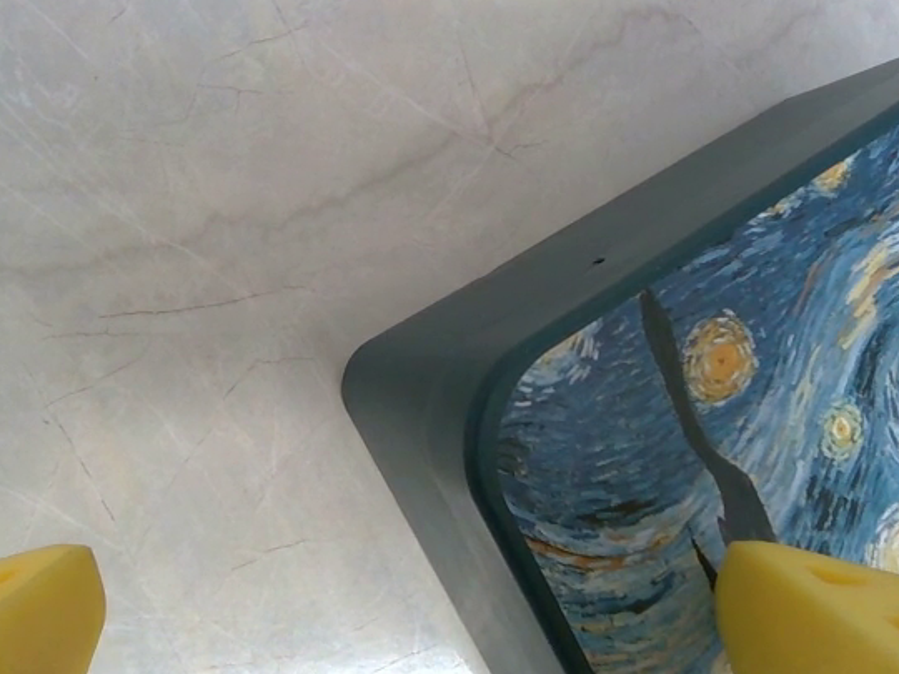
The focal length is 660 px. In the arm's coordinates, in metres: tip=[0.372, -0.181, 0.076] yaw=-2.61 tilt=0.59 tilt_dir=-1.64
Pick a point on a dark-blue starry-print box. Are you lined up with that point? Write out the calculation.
Dark-blue starry-print box: at (798, 290)
Going straight down, the gripper lands at: (312, 494)
Gap right in the image ≈ 0.055 m
Gap up in the image ≈ 0.041 m
Image right, in the arm's axes = (cos(yaw), sin(yaw)) = (cos(-2.61), sin(-2.61)) = (-0.862, -0.507)
Image up, in the arm's axes = (-sin(yaw), cos(yaw)) = (0.507, -0.862)
Move = gap right × image right + gap up × image up = 0.055 × (-0.862, -0.507) + 0.041 × (0.507, -0.862) = (-0.027, -0.063) m
Target = tip + move = (0.372, -0.181) + (-0.027, -0.063) = (0.345, -0.244) m
Distance to move = √((-0.027)² + (-0.063)²) = 0.069 m
Lined up (within 0.02 m)? 0.069 ≥ 0.02, so no
